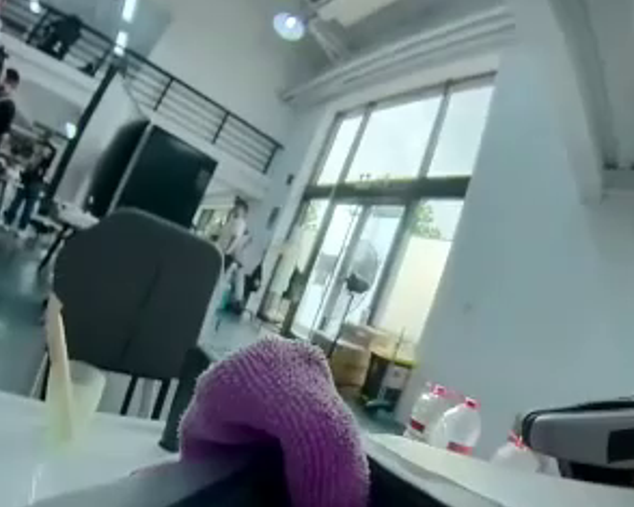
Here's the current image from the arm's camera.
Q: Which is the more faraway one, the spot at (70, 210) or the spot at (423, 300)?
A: The spot at (423, 300)
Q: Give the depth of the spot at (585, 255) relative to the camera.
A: 7.4 ft
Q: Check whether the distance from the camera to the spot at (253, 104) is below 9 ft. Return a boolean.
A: False
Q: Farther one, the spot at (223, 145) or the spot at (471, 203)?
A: The spot at (223, 145)
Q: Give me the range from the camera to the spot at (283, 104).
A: 20.4 ft
